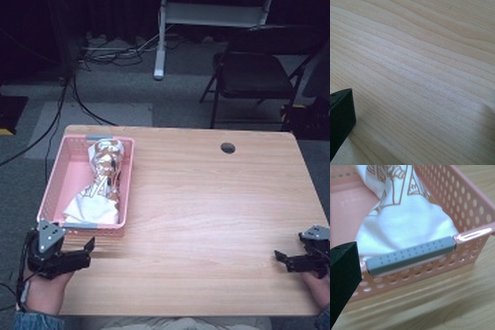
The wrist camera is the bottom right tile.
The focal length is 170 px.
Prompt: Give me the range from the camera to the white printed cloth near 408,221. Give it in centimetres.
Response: The depth of the white printed cloth near 408,221 is 20.7 centimetres.

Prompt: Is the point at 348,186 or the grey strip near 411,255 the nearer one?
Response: Of the point at 348,186 and the grey strip near 411,255, the one in front from the camera's view is the grey strip near 411,255.

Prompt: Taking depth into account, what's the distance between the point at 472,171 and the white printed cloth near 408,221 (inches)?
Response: The white printed cloth near 408,221 lies at a distance from the point at 472,171 of about 11.0 inches.

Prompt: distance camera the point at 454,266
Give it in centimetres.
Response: The z-distance from the camera to the point at 454,266 is 21.7 centimetres.

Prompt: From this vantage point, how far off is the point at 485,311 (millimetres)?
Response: The range from the camera to the point at 485,311 is 187 millimetres.

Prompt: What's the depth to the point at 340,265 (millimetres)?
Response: The z-distance from the camera to the point at 340,265 is 79 millimetres.

